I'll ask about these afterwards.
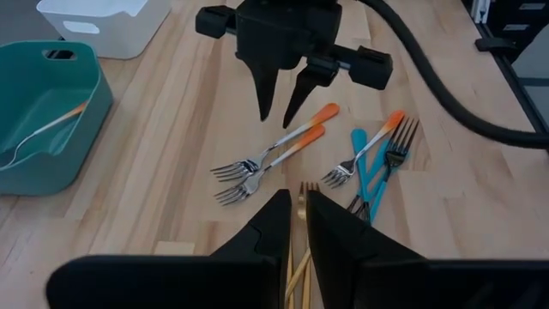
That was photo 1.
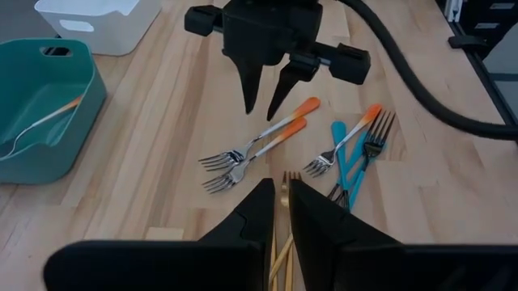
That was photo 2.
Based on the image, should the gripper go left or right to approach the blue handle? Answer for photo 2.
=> right
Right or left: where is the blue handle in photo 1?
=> right
